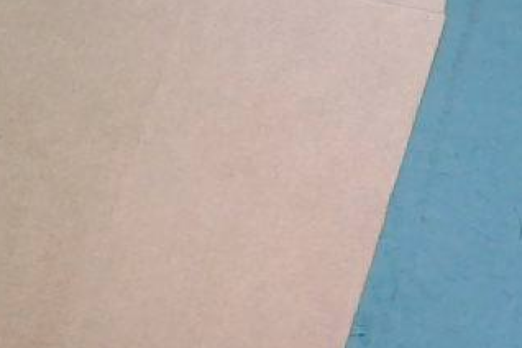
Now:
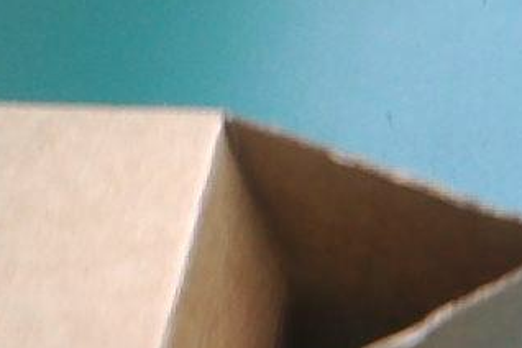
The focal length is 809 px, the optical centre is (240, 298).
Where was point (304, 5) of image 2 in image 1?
out of view
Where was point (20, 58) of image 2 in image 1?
out of view
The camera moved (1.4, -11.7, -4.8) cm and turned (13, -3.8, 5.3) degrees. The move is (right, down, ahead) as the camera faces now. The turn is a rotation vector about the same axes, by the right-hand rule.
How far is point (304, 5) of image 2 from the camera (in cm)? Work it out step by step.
In image 1: out of view, so can't triangulate
Depth ≈ 48.5 cm
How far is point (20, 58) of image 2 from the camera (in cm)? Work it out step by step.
In image 1: out of view, so can't triangulate
Depth ≈ 50.8 cm
